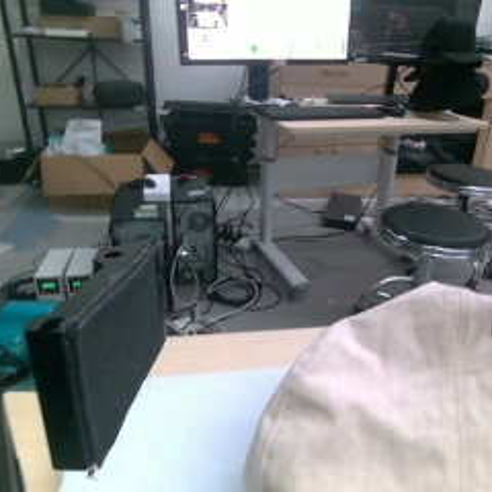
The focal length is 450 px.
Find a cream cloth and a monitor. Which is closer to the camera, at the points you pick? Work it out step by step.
Cream cloth: at (406, 411), depth ≈ 24.5 cm
Monitor: at (234, 31), depth ≈ 146.3 cm
Depths: 24.5 < 146.3
Closer: cream cloth
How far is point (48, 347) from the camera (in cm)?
6.5
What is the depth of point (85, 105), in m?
2.545
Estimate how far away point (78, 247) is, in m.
1.955
